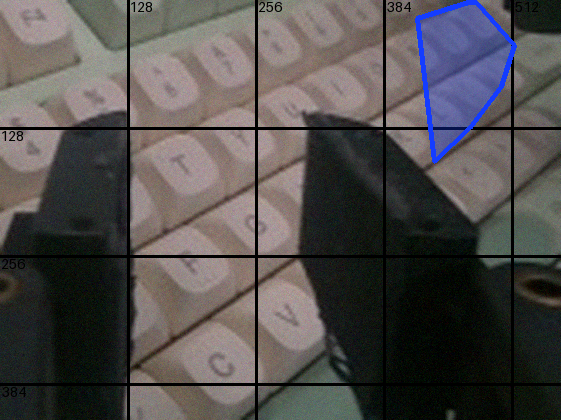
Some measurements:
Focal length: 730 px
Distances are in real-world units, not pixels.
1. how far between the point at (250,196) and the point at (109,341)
Approximately 0.085 metres.
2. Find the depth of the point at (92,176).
Approximately 0.082 metres.
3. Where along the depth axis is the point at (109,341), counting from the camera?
Approximately 0.076 metres.
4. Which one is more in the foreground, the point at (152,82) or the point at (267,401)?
The point at (267,401).
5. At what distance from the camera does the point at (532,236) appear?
Approximately 0.194 metres.
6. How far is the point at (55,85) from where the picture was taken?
Approximately 0.154 metres.
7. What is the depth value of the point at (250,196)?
Approximately 0.159 metres.
